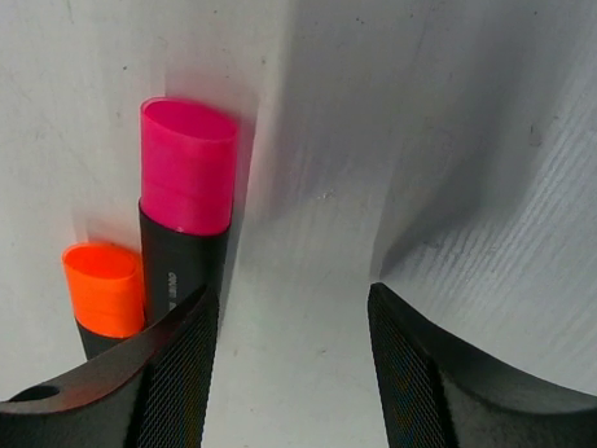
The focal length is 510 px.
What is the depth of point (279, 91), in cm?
12.5
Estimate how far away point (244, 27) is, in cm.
11.8
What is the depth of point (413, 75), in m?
0.11
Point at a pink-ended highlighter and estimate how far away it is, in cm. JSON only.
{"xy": [189, 139], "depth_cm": 12.1}
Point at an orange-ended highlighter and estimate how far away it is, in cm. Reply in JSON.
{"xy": [102, 272], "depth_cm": 17.0}
